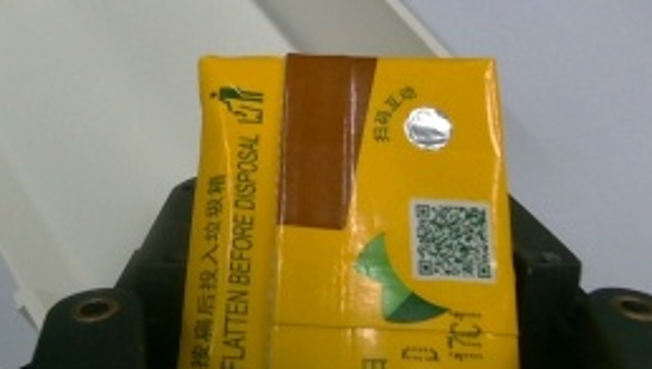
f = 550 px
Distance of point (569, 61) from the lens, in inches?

About 12.9 inches from the camera.

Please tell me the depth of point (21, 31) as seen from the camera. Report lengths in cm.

Close to 32.5 centimetres.

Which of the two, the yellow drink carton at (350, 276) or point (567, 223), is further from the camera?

Point (567, 223).

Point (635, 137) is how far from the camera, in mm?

The camera is 309 millimetres from point (635, 137).

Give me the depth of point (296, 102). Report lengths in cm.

I'd estimate 8.1 centimetres.

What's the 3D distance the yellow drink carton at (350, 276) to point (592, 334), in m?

That's roughly 0.031 metres.

